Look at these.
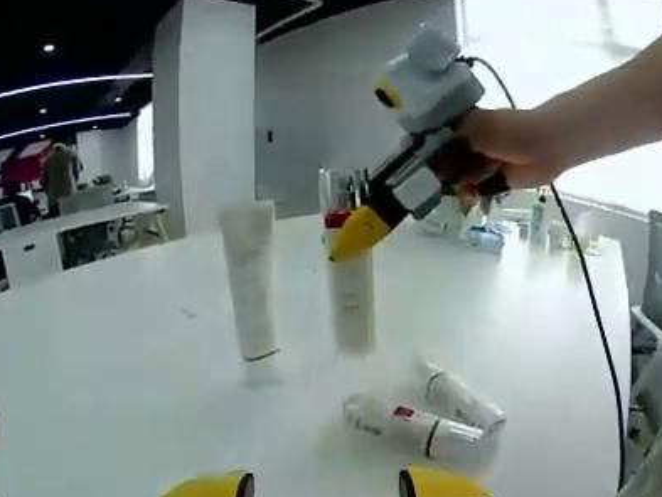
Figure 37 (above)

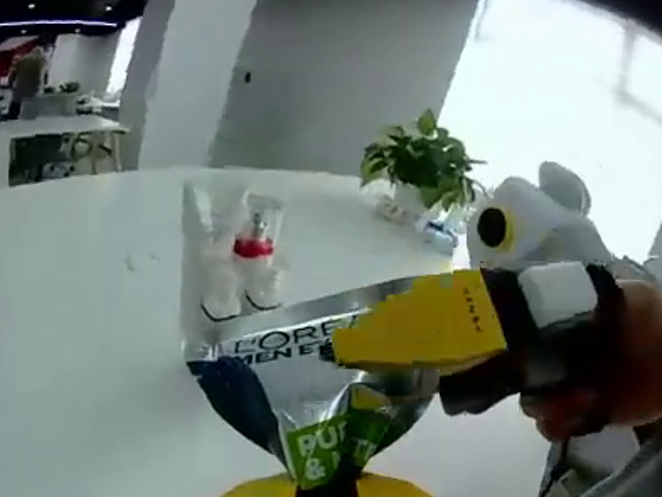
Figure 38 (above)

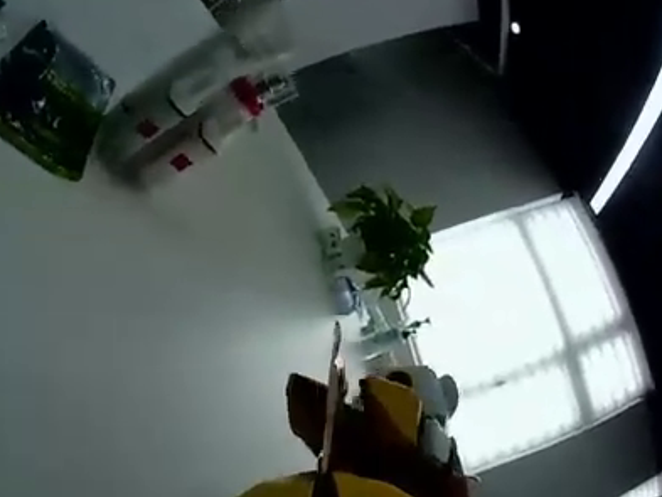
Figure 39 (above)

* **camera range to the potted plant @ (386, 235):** 1.09 m
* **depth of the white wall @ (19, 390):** 0.11 m
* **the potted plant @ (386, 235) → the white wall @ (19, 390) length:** 1.03 m
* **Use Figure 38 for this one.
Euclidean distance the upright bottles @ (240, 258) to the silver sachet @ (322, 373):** 0.21 m
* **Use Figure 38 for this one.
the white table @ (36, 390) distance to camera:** 0.22 m
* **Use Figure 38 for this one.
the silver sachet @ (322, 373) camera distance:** 0.11 m
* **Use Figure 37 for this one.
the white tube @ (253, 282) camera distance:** 0.32 m
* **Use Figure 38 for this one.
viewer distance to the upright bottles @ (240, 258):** 0.30 m
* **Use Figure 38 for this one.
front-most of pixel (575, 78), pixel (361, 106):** pixel (575, 78)
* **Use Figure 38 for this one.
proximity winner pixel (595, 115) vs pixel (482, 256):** pixel (482, 256)
